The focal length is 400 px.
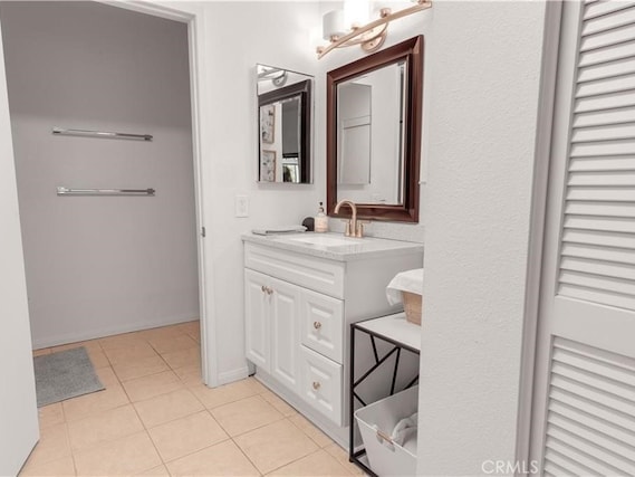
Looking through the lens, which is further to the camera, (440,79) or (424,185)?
(424,185)

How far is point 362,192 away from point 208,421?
1398 mm

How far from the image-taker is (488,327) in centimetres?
75

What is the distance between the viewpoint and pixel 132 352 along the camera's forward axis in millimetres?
2725

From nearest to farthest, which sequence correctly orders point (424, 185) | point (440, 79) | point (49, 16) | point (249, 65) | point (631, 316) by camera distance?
1. point (631, 316)
2. point (440, 79)
3. point (424, 185)
4. point (249, 65)
5. point (49, 16)

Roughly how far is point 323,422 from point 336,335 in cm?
51

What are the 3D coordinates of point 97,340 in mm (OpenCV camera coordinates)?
(-1638, 756, 2938)

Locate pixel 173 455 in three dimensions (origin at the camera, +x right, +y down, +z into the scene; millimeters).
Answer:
(-606, 911, 1663)

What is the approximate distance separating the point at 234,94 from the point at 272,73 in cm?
27

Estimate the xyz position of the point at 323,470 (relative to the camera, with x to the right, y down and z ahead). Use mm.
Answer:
(22, 926, 1583)

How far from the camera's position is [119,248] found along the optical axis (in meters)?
3.01

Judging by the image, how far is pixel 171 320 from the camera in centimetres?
329

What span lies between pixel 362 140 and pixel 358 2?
663 millimetres

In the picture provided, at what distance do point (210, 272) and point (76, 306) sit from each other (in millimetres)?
1412

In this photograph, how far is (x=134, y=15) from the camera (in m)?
2.87

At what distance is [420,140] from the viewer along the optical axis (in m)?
1.86

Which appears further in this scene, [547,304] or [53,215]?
[53,215]

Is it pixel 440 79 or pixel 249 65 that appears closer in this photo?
pixel 440 79

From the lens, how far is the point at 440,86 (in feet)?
2.64

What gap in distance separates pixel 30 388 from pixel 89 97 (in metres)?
2.03

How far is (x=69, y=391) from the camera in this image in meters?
2.18

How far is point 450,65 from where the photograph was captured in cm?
78

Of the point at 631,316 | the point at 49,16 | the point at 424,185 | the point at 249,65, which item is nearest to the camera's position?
the point at 631,316
